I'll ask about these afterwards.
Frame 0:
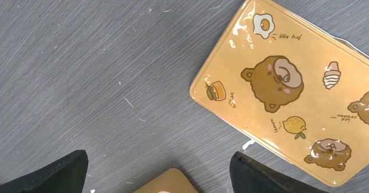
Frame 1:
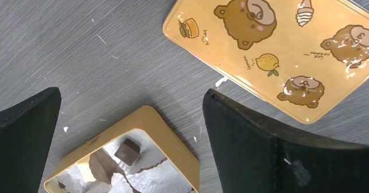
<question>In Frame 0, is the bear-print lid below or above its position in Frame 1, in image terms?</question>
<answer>below</answer>
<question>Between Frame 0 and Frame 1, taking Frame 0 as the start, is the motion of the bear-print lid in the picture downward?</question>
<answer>no</answer>
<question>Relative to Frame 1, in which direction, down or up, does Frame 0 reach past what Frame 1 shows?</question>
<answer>up</answer>
